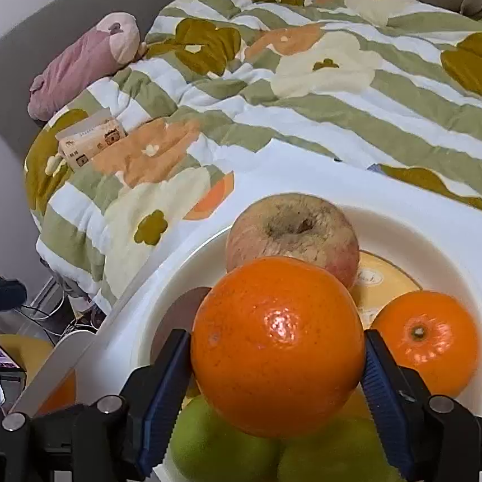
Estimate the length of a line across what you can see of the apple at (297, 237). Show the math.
Physical size ≈ 6.6 cm
Endpoints: (231, 227), (358, 247)
Size in pixels = √((358 - 231)² + (247 - 227)²) = 129 px
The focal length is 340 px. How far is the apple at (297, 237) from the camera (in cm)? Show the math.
Distance from the camera = focal length × physical size / size in pixels = 340 × 6.6 / 129 = 17.4 cm
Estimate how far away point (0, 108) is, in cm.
77.0
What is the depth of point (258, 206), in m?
0.18
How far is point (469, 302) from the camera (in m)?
0.16
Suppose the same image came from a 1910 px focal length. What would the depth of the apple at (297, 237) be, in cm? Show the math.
Distance from the camera = focal length × physical size / size in pixels = 1910 × 6.6 / 129 = 97.7 cm
